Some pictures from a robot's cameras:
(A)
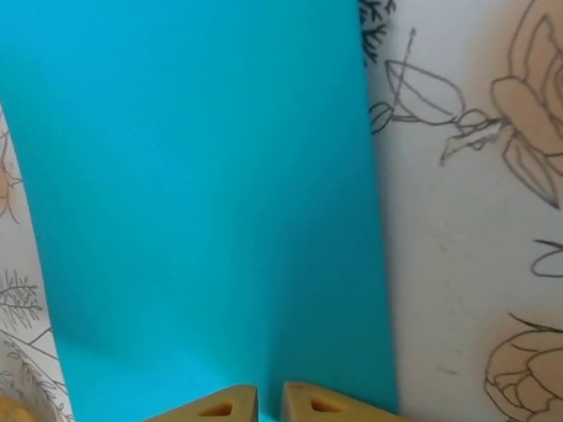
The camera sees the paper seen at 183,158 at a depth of 9.0 cm.
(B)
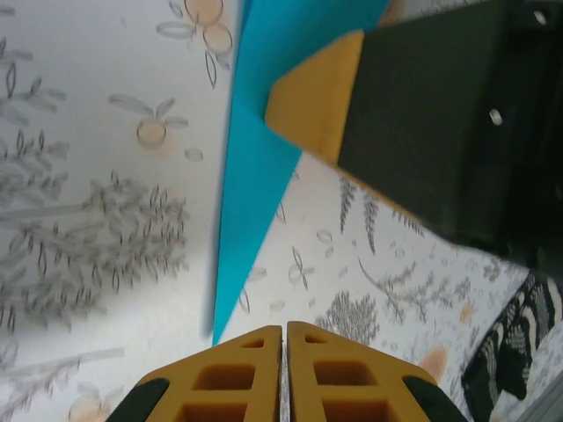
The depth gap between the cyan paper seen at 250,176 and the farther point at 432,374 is 11.6 cm.
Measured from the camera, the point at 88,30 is 8.9 cm away.
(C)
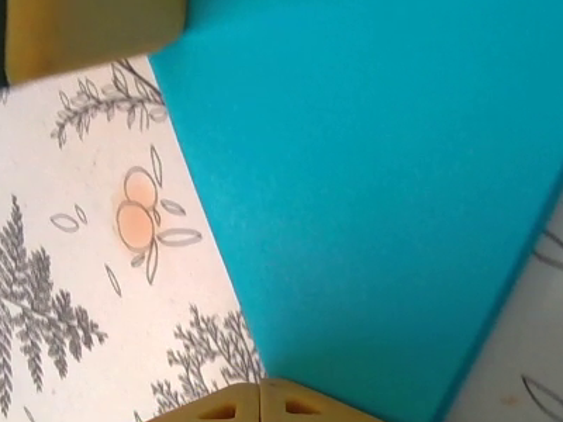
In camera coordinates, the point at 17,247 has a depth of 13.0 cm.
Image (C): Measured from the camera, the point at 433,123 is 7.1 cm away.
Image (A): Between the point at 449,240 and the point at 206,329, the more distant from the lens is the point at 206,329.
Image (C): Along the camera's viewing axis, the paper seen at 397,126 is 7.4 cm out.
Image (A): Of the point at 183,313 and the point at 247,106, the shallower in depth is the point at 247,106.
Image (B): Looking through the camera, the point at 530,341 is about 32.2 cm away.
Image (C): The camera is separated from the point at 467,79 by 6.8 cm.
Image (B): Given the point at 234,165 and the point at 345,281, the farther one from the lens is the point at 345,281.
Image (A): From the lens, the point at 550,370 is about 6.4 cm away.
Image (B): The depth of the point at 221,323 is 12.9 cm.
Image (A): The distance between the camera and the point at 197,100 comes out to 8.5 cm.
